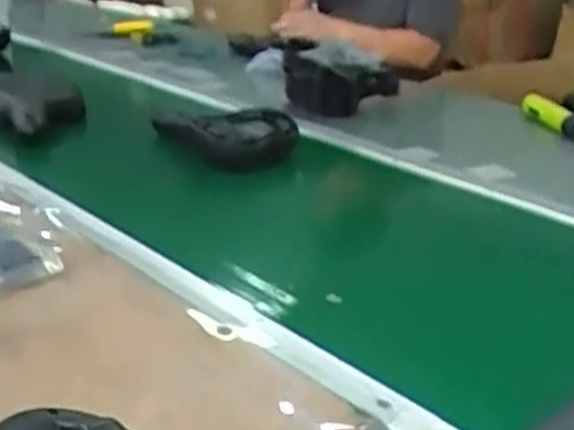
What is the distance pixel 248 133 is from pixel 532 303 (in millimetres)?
539

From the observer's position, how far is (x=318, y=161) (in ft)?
4.327

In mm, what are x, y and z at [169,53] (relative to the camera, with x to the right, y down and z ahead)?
(-257, -354, 1734)

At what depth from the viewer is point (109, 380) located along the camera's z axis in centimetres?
69.2

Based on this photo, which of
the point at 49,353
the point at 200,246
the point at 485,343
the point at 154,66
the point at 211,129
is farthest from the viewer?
the point at 154,66

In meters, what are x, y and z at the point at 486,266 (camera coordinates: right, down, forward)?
(0.333, 0.087, 1.302)

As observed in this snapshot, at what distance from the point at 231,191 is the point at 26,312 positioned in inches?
27.20

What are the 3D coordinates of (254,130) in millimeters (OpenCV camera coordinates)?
(-51, -135, 1248)

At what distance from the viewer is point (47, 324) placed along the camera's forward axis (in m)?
0.765

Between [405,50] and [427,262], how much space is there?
27.51 inches

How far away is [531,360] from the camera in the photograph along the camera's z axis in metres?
1.315

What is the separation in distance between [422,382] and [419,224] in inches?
13.06

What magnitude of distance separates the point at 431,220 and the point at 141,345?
676mm

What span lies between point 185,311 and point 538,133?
3.285 ft

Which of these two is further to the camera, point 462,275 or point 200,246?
point 200,246

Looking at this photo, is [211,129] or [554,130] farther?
[554,130]

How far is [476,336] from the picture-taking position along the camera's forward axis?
1.391 m

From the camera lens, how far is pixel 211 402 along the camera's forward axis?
0.607 meters

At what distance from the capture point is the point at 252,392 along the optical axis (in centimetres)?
60.8

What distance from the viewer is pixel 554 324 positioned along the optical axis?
4.135ft

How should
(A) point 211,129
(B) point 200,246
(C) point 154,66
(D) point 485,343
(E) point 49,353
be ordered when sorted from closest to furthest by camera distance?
(E) point 49,353
(A) point 211,129
(D) point 485,343
(B) point 200,246
(C) point 154,66

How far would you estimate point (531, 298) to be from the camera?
4.167ft

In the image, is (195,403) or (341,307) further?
(341,307)
